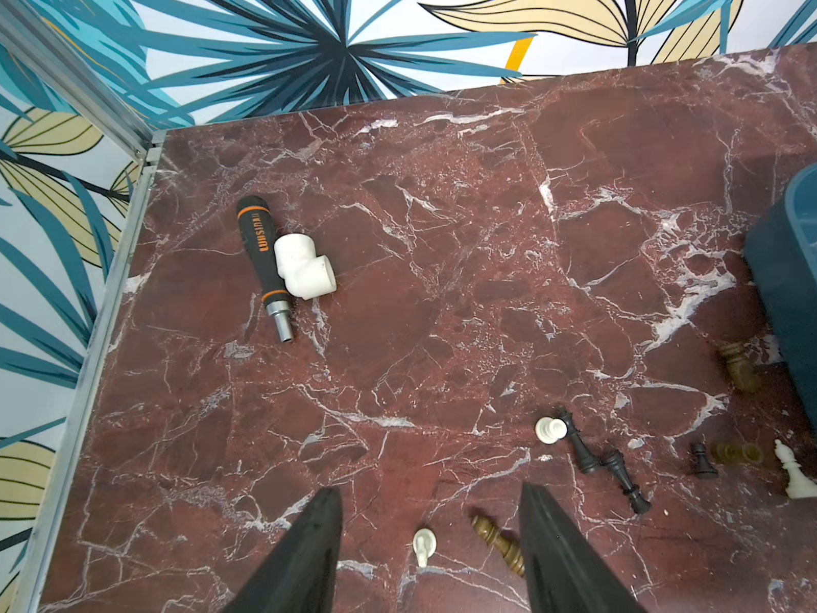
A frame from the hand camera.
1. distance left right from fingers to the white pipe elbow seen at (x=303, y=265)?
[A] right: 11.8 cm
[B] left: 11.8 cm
B
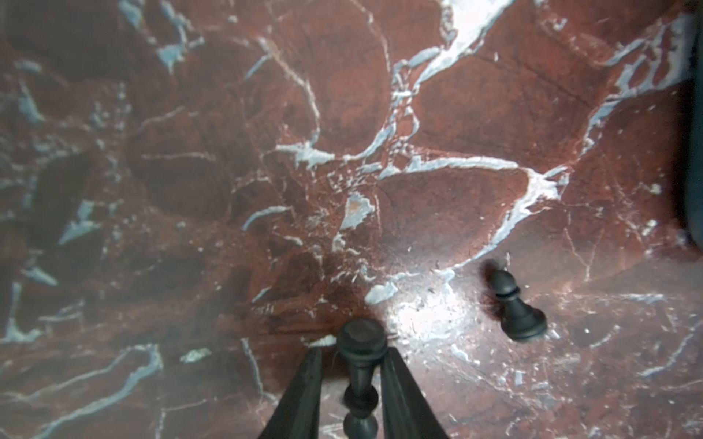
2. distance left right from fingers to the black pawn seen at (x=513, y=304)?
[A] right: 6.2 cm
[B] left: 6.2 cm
A
